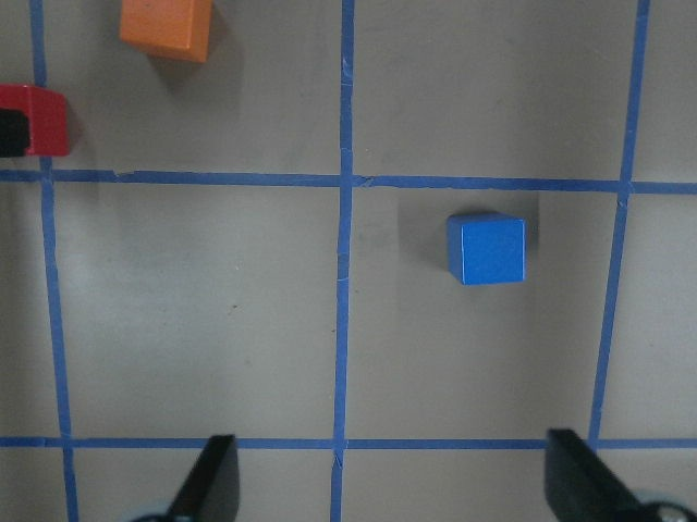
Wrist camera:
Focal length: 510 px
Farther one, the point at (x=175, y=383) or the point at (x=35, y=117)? the point at (x=175, y=383)
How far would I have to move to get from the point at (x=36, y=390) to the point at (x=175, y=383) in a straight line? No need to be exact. roughly 124 mm
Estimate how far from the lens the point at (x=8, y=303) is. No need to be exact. roughly 434 mm
